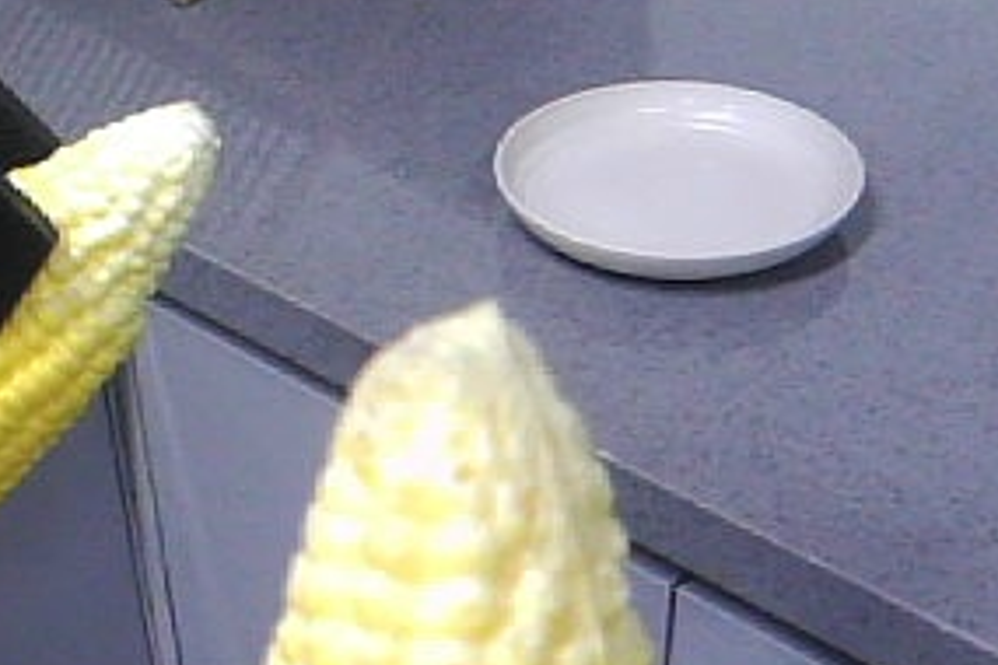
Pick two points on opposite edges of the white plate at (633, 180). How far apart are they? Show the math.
Actual size ≈ 20.2 cm
Edges: (499, 180), (863, 180)
Size in the image = 863 − 499 = 364 px
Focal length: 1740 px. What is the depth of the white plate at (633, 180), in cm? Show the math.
Distance from the camera = focal length × actual size / size in the image = 1740 × 20.2 / 364 = 96.6 cm
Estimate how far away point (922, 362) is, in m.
0.86
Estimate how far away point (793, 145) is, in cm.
101.1
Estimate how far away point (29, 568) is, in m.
1.08
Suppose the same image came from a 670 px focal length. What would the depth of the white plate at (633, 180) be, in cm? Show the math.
Distance from the camera = focal length × actual size / size in the image = 670 × 20.2 / 364 = 37.2 cm
